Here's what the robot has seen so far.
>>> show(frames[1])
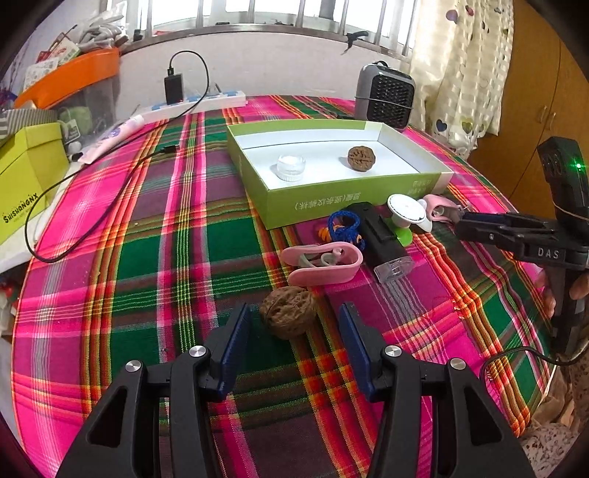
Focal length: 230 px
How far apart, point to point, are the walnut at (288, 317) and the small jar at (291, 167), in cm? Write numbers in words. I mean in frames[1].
fifteen centimetres
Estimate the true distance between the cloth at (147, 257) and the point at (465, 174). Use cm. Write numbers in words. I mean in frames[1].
forty-nine centimetres
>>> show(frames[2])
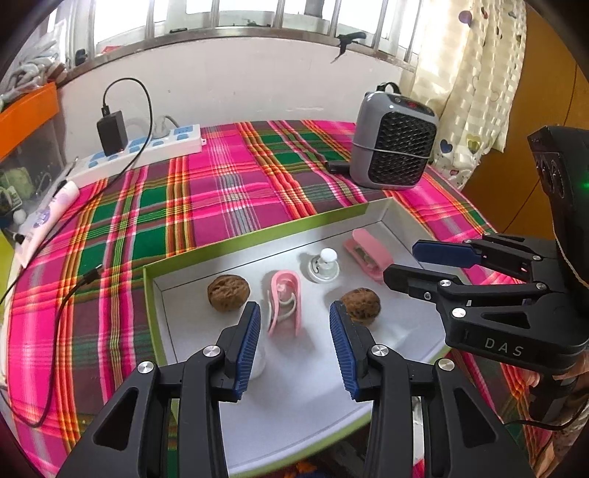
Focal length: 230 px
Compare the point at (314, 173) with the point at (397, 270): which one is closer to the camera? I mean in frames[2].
the point at (397, 270)
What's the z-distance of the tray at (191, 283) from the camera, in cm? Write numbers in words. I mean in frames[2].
seventeen centimetres
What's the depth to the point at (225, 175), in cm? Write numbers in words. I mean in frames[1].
twenty-one centimetres
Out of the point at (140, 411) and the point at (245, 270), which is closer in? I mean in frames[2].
the point at (140, 411)
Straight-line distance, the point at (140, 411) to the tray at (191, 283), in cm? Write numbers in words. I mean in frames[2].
thirteen centimetres
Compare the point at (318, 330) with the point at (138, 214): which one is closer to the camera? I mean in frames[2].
the point at (318, 330)
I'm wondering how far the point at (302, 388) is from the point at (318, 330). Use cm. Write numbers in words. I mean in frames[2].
five centimetres
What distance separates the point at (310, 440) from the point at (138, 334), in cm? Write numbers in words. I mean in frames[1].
eleven centimetres
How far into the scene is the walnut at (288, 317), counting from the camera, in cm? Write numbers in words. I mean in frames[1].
ten centimetres
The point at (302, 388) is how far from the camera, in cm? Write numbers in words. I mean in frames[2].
thirteen centimetres
